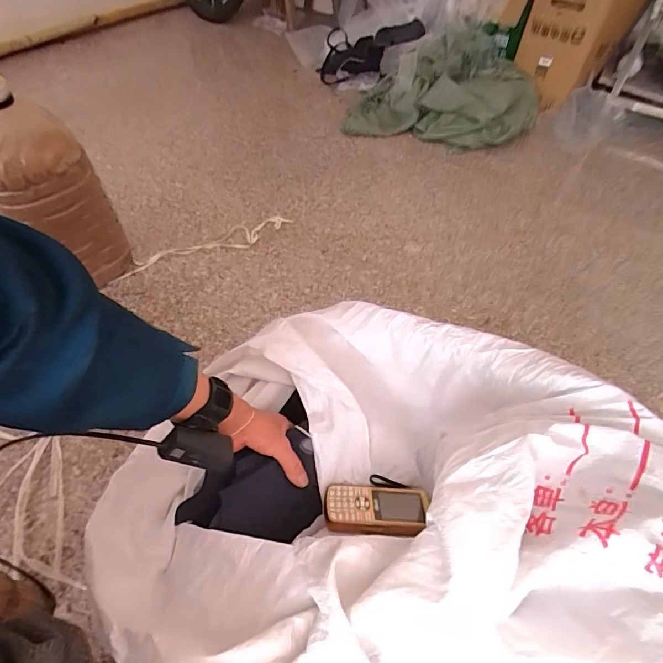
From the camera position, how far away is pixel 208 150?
1.32 meters

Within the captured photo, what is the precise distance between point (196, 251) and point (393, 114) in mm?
731

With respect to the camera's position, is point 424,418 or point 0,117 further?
point 0,117

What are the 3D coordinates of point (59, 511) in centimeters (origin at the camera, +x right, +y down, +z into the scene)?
(-40.7, 27.0, 64.1)

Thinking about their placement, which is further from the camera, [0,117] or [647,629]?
[0,117]

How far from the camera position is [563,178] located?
3.972 feet

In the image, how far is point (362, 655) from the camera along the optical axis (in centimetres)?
37.1

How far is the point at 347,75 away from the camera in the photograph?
136.5cm

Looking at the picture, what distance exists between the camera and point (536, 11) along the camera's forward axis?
1.22 m

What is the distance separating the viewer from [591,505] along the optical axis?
41.1 cm

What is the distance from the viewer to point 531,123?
126.4 centimetres

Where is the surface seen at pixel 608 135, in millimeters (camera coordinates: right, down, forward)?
(878, -621, 1357)

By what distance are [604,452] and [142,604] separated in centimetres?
50.1

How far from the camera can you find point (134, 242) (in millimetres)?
1020

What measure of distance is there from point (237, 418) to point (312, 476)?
12.7cm

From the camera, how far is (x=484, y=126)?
3.950 ft

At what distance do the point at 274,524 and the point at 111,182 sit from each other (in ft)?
3.52

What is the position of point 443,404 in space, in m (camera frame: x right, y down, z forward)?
(0.150, 0.098, 0.573)

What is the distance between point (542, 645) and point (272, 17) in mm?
2199

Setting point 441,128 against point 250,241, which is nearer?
point 250,241

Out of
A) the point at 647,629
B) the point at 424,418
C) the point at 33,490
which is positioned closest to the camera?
the point at 647,629

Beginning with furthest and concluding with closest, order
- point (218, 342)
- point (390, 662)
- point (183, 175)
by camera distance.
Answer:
point (183, 175) → point (218, 342) → point (390, 662)

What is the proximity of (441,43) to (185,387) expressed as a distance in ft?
4.14
